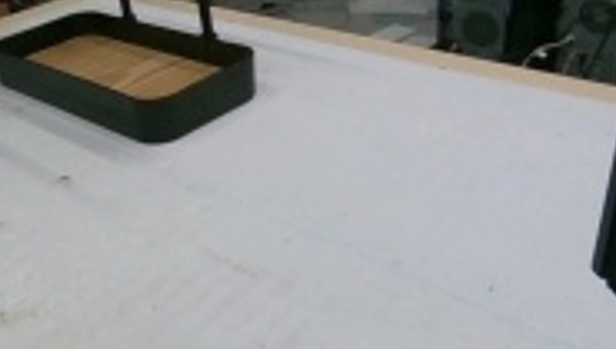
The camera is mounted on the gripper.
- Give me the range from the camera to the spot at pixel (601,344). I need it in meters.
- roughly 0.282 meters
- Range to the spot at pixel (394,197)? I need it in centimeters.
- roughly 36.9 centimeters
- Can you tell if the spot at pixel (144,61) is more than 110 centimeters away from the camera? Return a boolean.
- false
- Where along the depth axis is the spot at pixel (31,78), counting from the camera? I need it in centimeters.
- roughly 48.1 centimeters
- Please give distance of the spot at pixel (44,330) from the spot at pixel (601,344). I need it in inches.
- roughly 8.2 inches
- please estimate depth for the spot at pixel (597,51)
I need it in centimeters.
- roughly 172.0 centimeters
